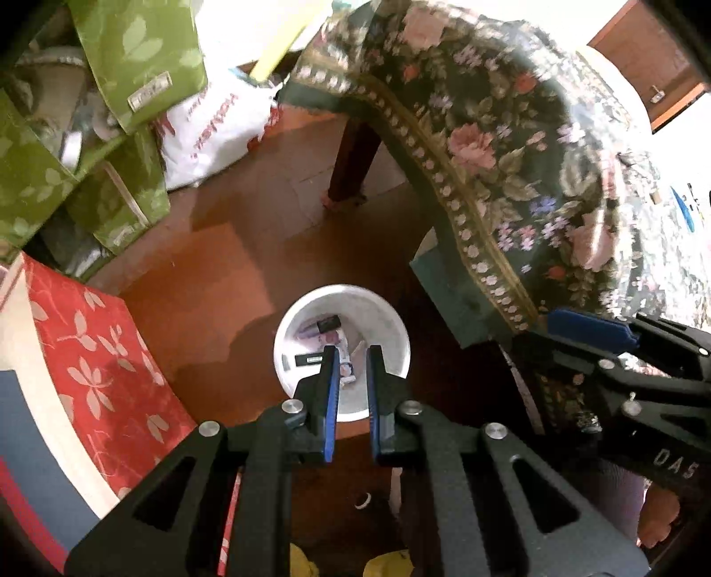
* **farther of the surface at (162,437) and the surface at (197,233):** The surface at (197,233).
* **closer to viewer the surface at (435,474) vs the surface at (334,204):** The surface at (435,474).
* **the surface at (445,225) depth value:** 26.8 cm.
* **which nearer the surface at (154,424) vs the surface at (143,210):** The surface at (154,424).
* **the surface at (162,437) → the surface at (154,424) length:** 2.4 cm.
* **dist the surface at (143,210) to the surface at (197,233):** 14.6 cm.
